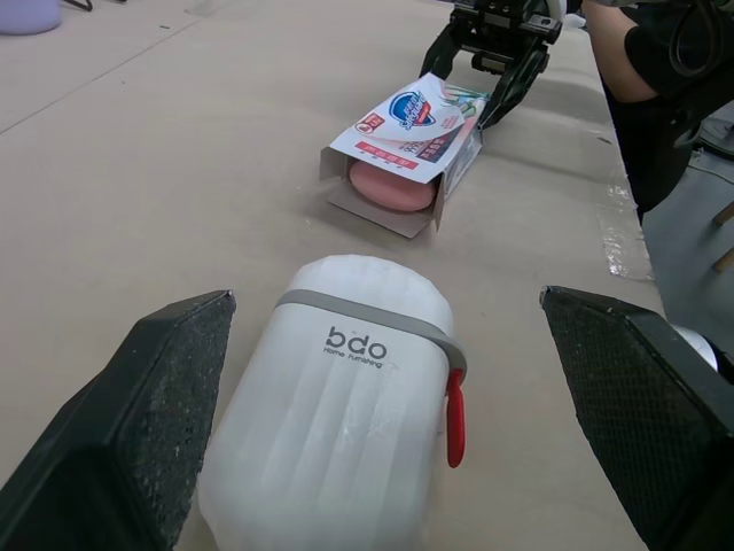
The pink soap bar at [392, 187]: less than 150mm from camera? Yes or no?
No
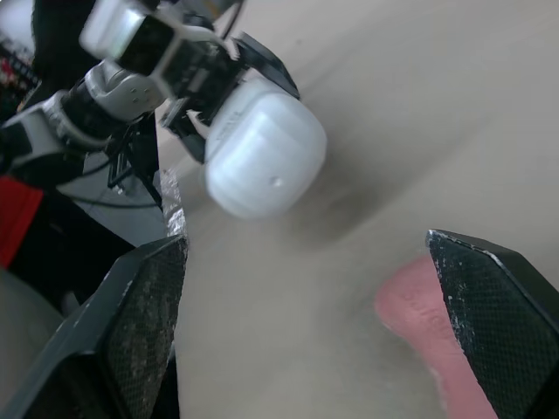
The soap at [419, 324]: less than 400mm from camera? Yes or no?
Yes
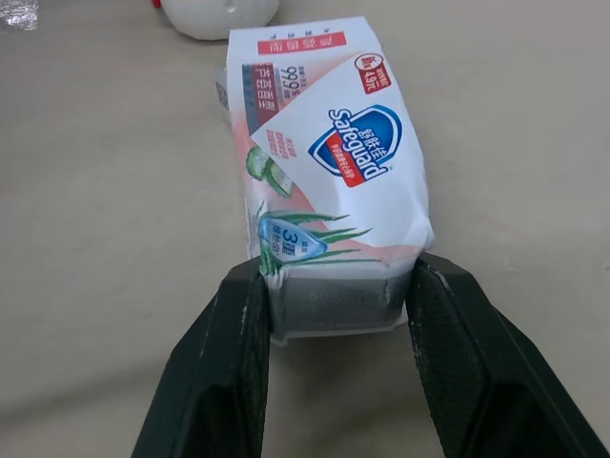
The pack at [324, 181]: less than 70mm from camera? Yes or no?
No
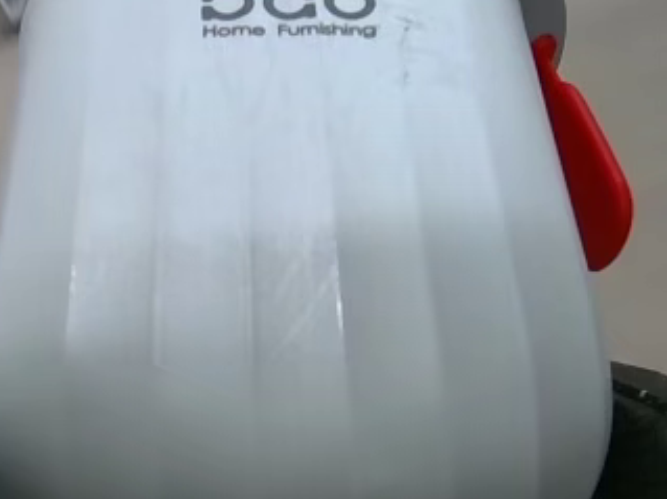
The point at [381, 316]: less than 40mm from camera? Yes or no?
No
